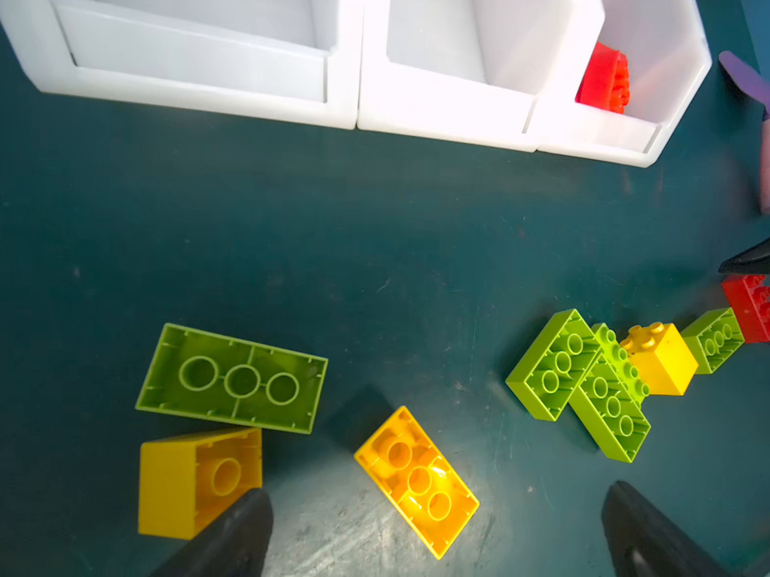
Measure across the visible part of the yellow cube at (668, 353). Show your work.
True size ≈ 3.9 cm
Opposite edges: (639, 372), (685, 343)
Size in the image = √((685 − 639)² + (372 − 343)²) = 54 px
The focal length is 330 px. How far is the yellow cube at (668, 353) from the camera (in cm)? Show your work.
Distance = focal length × true size ÷ size in the image = 330 × 3.9 ÷ 54 = 23.8 cm
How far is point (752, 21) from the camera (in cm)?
48.0
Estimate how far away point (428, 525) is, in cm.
16.1
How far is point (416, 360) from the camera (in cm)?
19.2
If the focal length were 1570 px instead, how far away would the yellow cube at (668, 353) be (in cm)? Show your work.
Distance = focal length × true size ÷ size in the image = 1570 × 3.9 ÷ 54 = 113.4 cm
